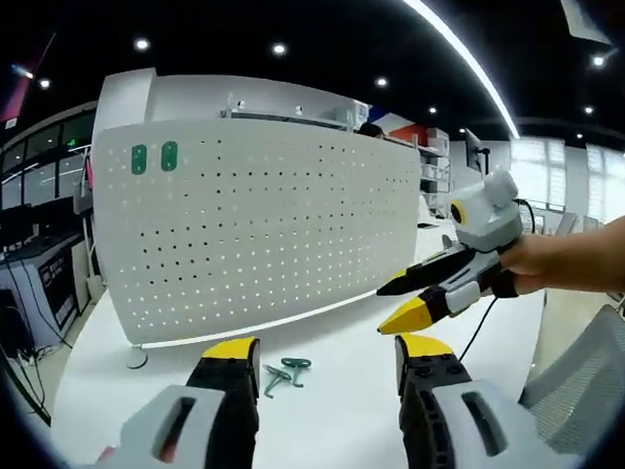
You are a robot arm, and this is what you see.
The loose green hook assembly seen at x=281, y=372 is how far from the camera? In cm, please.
Roughly 26.4 cm from the viewpoint.
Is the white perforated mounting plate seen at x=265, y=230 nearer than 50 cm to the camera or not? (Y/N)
Y
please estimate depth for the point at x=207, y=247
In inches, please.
It's about 12.5 in away.
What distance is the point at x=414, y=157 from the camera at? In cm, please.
It's 52.0 cm away.
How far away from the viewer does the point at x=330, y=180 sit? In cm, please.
40.5 cm, roughly.
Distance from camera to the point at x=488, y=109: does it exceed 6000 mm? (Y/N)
N
